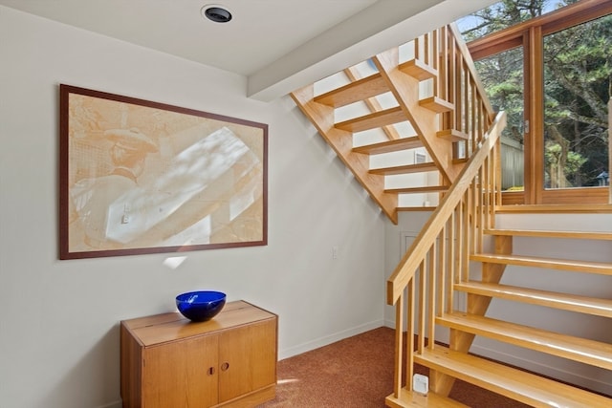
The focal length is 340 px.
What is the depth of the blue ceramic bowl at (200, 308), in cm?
213.5
